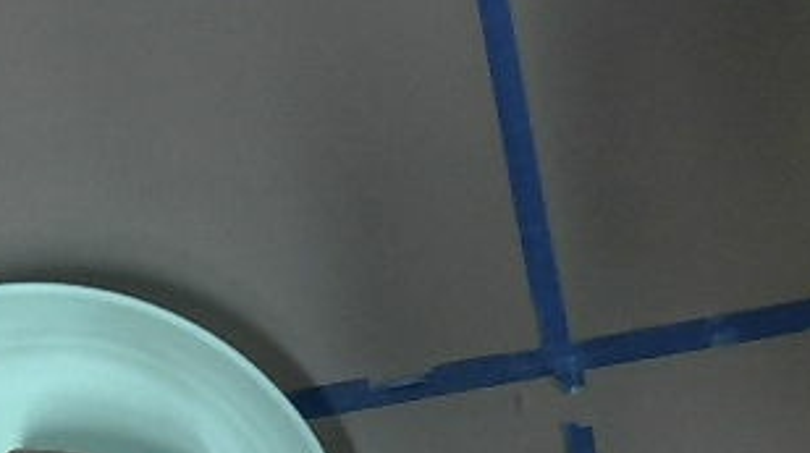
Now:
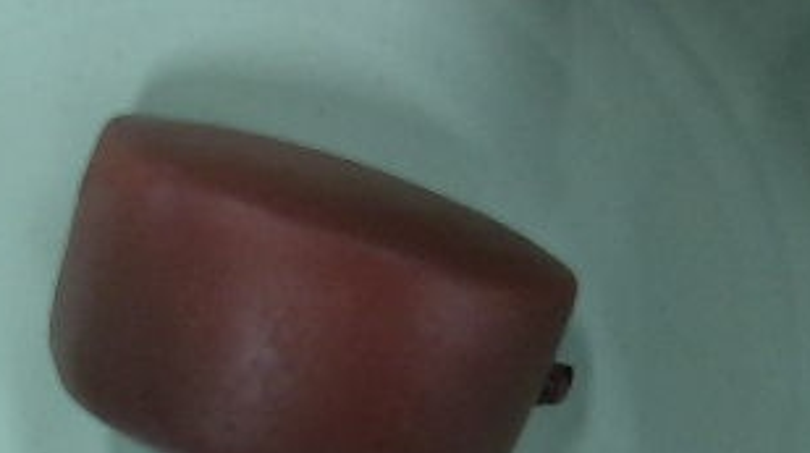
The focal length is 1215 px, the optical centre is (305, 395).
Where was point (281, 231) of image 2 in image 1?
out of view
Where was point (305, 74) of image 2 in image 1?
[93, 430]
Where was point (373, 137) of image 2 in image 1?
out of view
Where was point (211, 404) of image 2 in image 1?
out of view
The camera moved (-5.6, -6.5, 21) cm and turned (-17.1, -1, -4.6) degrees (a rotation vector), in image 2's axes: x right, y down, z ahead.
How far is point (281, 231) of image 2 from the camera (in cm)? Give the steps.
Same point in image 1: out of view, so can't triangulate
Depth ~ 12.7 cm
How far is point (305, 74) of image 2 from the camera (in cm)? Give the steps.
Same point in image 1: (93, 430)
Lens distortion: small
With the camera's turn undone = (93, 430) rotated by (17.1, 1, 4.6) degrees = (120, 43)
Shift in x = 120 - 305 = -185 px
Pixels from centre = 120 - 305 = -185 px
Depth = (focal length * move right - pixels from centre * move ahead) / shift = (1215 * (-5.6) - (-185) * 21) / (-185) = (-6804 - (-3885)) / (-185) = -2919 / (-185) = 15.8 cm
